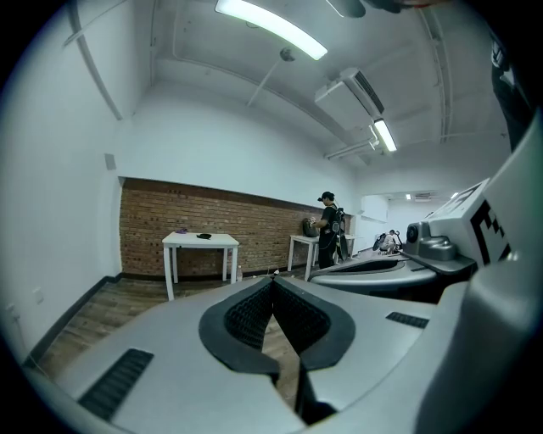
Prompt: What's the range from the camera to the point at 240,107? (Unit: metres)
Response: The point at 240,107 appears at a camera distance of 1.81 metres.

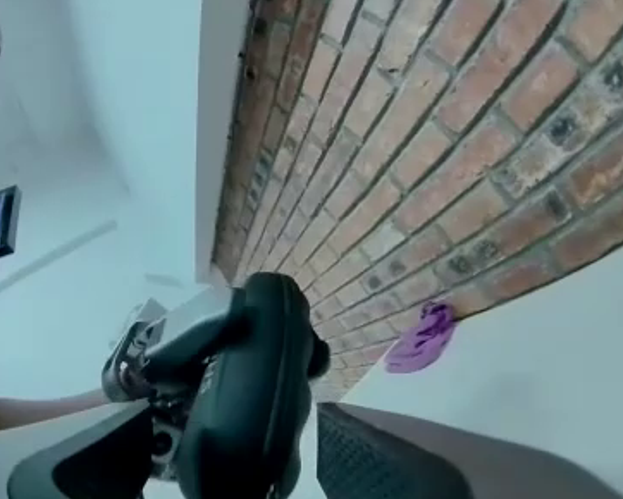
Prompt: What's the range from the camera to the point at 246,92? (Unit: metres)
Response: The point at 246,92 appears at a camera distance of 0.59 metres.

